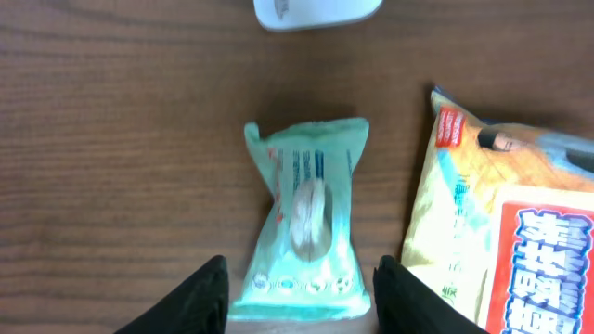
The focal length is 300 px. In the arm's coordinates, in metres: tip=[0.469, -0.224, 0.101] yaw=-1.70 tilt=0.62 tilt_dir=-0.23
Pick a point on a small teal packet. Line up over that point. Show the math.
Small teal packet: pixel (306, 223)
Spot straight below the gripper: (289, 251)
Gap right in the image ≈ 0.009 m
Gap up in the image ≈ 0.014 m
Image right, in the arm's axes = (cos(yaw), sin(yaw)) = (cos(-1.70), sin(-1.70)) = (-0.129, -0.992)
Image up, in the arm's axes = (-sin(yaw), cos(yaw)) = (0.992, -0.129)
Move = gap right * image right + gap up * image up = 0.009 * (-0.129, -0.992) + 0.014 * (0.992, -0.129) = (0.013, -0.011) m
Target = tip + move = (0.469, -0.224) + (0.013, -0.011) = (0.482, -0.235) m
Length of the move = sqrt(0.013^2 + (-0.011)^2) = 0.017 m
Lined up before the move (within 0.02 m)? 0.017 < 0.02, so yes
